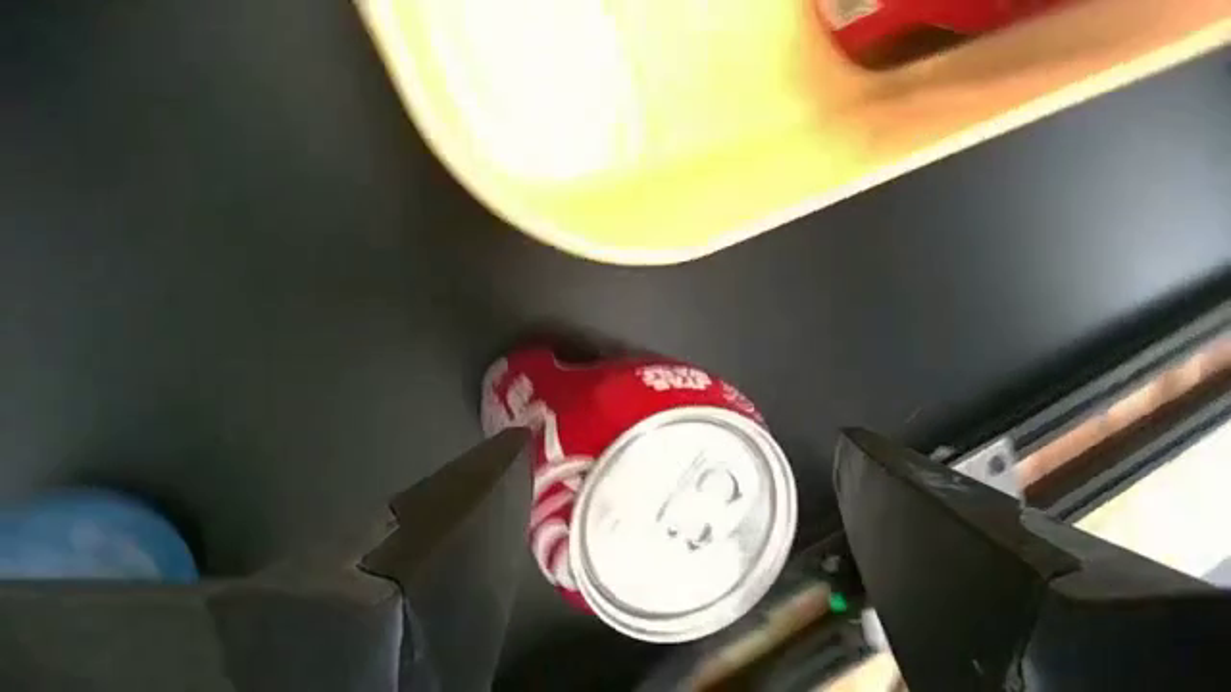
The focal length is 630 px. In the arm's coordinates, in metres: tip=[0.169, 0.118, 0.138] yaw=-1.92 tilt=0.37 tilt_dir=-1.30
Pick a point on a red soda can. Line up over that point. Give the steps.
Red soda can: at (674, 504)
Going straight down, the gripper lands at: (605, 398)
Offset right in the picture ≈ 0.013 m
Offset up in the picture ≈ -0.025 m
Picture right, in the arm's axes = (cos(yaw), sin(yaw)) = (cos(-1.92), sin(-1.92)) = (-0.342, -0.940)
Picture up, in the arm's axes = (-sin(yaw), cos(yaw)) = (0.940, -0.342)
Move = offset right × picture right + offset up × picture up = 0.013 × (-0.342, -0.940) + (-0.025) × (0.940, -0.342) = (-0.028, -0.004) m
Target = tip + move = (0.169, 0.118) + (-0.028, -0.004) = (0.141, 0.114) m
Length of the move = √((-0.028)² + (-0.004)²) = 0.028 m
Lined up before the move (within 0.02 m)? 0.028 ≥ 0.02, so no
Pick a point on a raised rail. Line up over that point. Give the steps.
Raised rail: at (1135, 414)
Going straight down, the gripper lands at: (605, 398)
Offset right in the picture ≈ 0.346 m
Offset up in the picture ≈ -0.052 m
Picture right, in the arm's axes = (cos(yaw), sin(yaw)) = (cos(-1.92), sin(-1.92)) = (-0.342, -0.940)
Picture up, in the arm's axes = (-sin(yaw), cos(yaw)) = (0.940, -0.342)
Move = offset right × picture right + offset up × picture up = 0.346 × (-0.342, -0.940) + (-0.052) × (0.940, -0.342) = (-0.167, -0.307) m
Target = tip + move = (0.169, 0.118) + (-0.167, -0.307) = (0.002, -0.189) m
Length of the move = √((-0.167)² + (-0.307)²) = 0.349 m
Lined up before the move (within 0.02 m)? 0.349 ≥ 0.02, so no
